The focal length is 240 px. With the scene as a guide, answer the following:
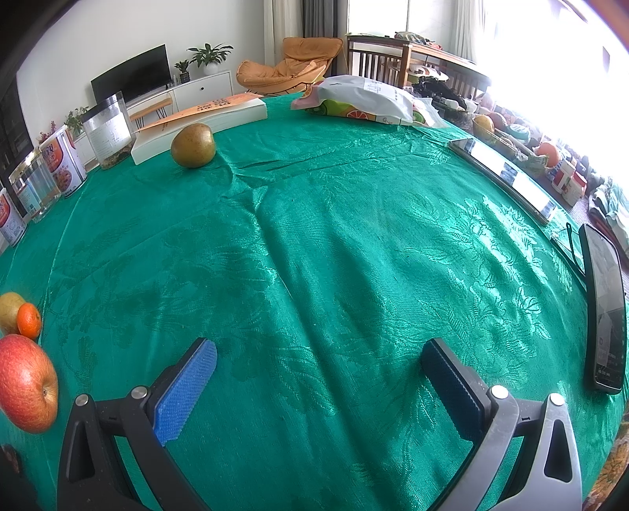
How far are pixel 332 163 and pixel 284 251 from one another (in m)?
0.114

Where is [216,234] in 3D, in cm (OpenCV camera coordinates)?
(-7.1, -2.5, 15.8)

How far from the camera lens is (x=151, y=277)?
0.136 m

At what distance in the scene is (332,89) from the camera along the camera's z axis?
258 mm

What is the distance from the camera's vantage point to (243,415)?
0.304 feet

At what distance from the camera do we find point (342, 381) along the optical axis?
0.337 feet

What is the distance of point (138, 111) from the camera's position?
1500mm

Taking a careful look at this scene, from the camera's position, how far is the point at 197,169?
21.5 centimetres

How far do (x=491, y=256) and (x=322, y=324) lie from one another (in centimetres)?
13.5

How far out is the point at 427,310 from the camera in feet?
0.405

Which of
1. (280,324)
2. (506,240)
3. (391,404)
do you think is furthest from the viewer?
(506,240)

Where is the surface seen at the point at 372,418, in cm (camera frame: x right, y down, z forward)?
(2.4, 6.6, 9.2)

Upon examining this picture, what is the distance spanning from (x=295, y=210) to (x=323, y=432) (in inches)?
5.57

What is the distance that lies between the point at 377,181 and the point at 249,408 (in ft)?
0.623

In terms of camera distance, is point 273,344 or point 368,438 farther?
point 273,344

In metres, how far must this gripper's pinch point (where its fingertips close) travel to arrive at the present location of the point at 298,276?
0.036

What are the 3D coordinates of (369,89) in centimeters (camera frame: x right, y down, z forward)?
(7.1, -25.2, 26.2)

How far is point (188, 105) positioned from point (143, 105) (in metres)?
0.510

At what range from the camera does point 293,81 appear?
124.7cm

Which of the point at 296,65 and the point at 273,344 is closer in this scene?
the point at 273,344

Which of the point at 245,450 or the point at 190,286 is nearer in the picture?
the point at 245,450

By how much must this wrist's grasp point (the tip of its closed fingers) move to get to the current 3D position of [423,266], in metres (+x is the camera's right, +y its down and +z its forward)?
(0.064, -0.039, 0.012)

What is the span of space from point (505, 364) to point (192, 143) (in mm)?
304

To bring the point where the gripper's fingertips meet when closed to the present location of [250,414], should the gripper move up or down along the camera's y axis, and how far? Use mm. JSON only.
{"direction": "down", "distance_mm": 29}

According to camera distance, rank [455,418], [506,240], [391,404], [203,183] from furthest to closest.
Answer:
[203,183], [506,240], [391,404], [455,418]

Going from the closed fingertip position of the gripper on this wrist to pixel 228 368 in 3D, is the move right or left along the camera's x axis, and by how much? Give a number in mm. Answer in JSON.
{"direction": "left", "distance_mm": 45}

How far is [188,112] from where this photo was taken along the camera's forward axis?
0.277 metres
